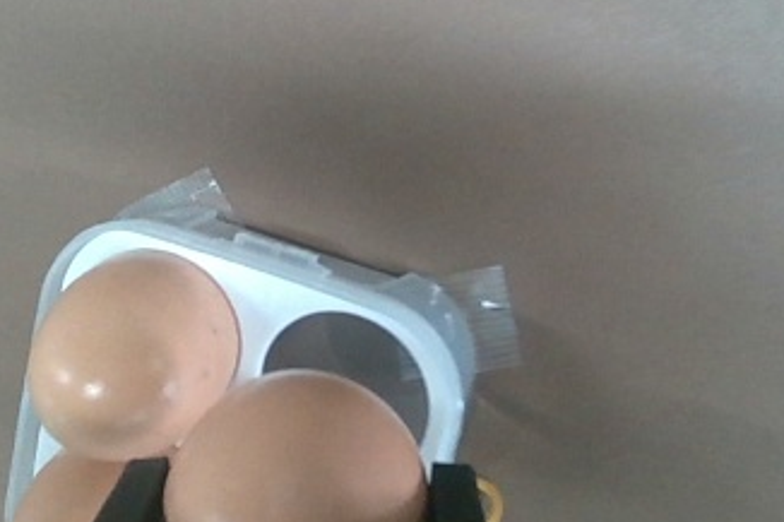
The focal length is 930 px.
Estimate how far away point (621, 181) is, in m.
0.22
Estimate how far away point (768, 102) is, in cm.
20.6
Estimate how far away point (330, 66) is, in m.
0.23
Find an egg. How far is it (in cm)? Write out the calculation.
Location: (133, 354)
Opposite edges: (56, 439), (205, 272)
Size in the image = √((205 - 56)² + (439 - 272)²) = 224 px
Actual size ≈ 4.6 cm
Distance = focal length · actual size / size in the image = 930 · 4.6 / 224 = 19.1 cm
